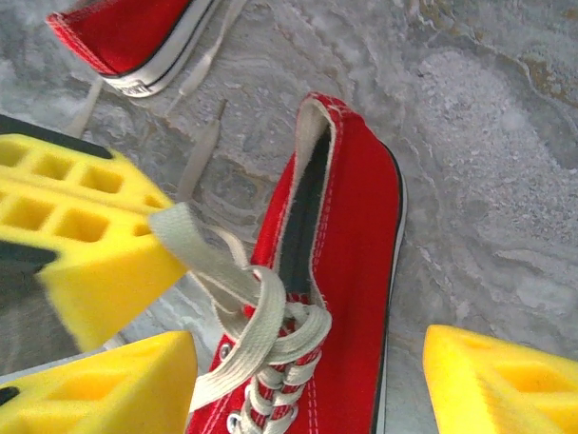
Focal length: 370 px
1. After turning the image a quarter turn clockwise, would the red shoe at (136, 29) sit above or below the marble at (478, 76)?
above
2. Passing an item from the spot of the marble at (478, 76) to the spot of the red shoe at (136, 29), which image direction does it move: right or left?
left
